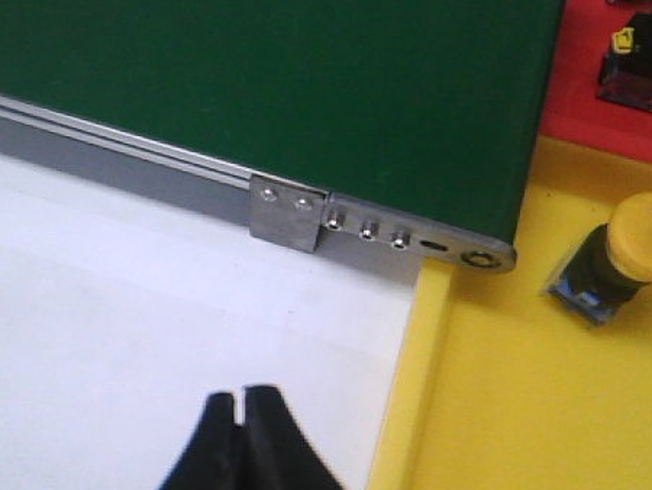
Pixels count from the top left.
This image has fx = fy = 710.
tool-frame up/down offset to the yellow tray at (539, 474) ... Down by 14 cm.
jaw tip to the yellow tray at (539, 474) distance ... 25 cm.
